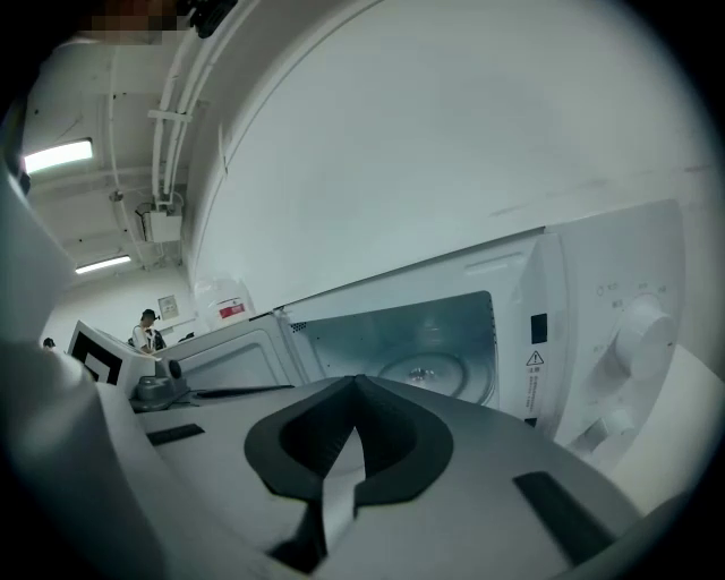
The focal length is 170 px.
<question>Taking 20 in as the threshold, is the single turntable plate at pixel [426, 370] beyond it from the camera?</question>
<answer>No</answer>
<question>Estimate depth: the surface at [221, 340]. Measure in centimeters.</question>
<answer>20.9 cm from the camera.</answer>
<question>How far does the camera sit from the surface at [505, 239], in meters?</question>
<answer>Roughly 0.089 m.</answer>
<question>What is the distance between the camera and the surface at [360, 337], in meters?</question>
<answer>The camera is 0.453 m from the surface at [360, 337].</answer>
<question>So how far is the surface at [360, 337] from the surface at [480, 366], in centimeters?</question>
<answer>It comes to 29.2 cm.</answer>
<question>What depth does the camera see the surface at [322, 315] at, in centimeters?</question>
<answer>The camera is 21.1 cm from the surface at [322, 315].</answer>
